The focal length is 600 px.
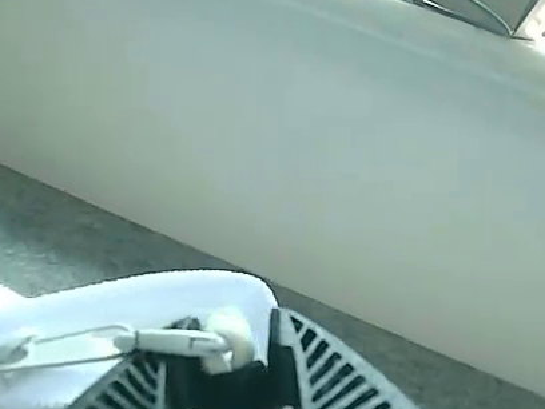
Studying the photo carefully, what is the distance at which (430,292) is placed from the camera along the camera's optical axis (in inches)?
20.17

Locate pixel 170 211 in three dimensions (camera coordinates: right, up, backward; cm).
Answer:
(-9.1, -0.7, -54.3)

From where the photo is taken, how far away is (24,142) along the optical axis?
552 millimetres

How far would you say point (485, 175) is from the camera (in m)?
0.467

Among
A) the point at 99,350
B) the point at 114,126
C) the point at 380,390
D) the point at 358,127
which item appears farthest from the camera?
the point at 114,126

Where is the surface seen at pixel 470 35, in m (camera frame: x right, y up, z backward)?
(0.143, 0.122, -0.433)

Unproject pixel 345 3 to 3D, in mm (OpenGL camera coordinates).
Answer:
(52, 144, -434)

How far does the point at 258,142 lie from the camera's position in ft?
1.647

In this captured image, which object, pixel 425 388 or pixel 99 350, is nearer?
pixel 99 350

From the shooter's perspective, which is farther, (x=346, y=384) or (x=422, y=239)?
(x=422, y=239)

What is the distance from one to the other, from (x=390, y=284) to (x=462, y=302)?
63 millimetres

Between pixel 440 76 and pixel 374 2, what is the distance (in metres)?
0.073

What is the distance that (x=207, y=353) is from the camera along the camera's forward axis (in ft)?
0.385

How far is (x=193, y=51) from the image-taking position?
48.5cm

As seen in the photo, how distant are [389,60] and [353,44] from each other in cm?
2.9

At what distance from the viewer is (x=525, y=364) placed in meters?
0.513

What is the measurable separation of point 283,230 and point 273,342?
405 mm

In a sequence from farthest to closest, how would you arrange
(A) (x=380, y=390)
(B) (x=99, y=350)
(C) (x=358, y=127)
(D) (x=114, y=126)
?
(D) (x=114, y=126)
(C) (x=358, y=127)
(B) (x=99, y=350)
(A) (x=380, y=390)

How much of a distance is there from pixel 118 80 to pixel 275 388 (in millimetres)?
436

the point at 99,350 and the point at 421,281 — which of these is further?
the point at 421,281

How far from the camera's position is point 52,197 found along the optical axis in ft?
2.061

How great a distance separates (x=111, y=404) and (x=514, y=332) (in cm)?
47.6

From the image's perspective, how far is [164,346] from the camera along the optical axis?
0.117 metres
